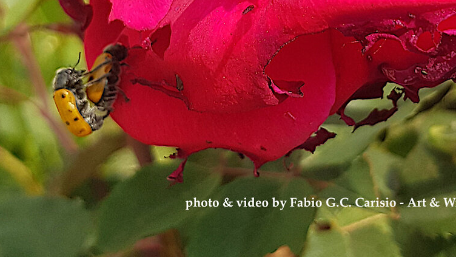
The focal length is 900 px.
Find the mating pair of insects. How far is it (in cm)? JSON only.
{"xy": [88, 91], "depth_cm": 13.3}
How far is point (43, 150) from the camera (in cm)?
21.6
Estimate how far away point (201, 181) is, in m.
0.148
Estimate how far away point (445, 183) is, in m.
0.149
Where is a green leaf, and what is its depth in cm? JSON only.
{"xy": [149, 203], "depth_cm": 14.9}
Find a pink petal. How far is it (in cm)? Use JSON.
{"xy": [337, 24], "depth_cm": 10.0}
